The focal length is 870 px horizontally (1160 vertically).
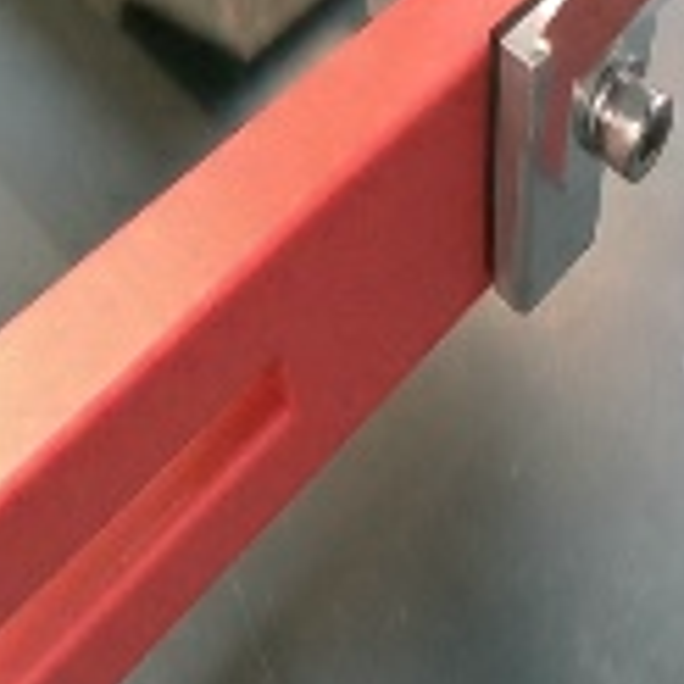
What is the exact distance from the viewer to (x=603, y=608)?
15.7cm

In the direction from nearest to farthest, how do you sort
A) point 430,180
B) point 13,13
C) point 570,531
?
1. point 430,180
2. point 570,531
3. point 13,13

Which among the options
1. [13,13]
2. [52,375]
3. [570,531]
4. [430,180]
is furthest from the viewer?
[13,13]

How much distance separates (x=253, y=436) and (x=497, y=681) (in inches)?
2.28

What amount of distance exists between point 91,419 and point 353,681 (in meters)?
0.070

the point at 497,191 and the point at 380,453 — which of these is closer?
the point at 497,191

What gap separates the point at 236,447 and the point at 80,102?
121 millimetres

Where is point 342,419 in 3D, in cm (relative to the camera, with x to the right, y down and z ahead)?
(0.0, 1.0, 14.5)

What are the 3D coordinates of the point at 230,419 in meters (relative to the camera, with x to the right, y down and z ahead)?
(-0.017, 0.009, 0.137)

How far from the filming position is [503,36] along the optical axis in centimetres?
12.3

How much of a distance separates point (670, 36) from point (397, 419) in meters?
0.113

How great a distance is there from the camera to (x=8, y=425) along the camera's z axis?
0.109 metres

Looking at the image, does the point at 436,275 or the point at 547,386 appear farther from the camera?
the point at 547,386

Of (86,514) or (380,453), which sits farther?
(380,453)

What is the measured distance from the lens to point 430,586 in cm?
16.3

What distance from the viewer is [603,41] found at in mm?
119

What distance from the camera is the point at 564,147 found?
0.130 metres

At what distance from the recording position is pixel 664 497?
16.6 centimetres

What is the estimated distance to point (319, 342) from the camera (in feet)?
0.435

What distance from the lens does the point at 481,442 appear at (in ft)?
0.576

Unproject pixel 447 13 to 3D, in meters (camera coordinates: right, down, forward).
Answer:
(0.016, -0.037, 0.130)

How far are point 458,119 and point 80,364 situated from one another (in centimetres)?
5.9

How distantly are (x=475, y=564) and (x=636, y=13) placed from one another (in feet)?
0.274
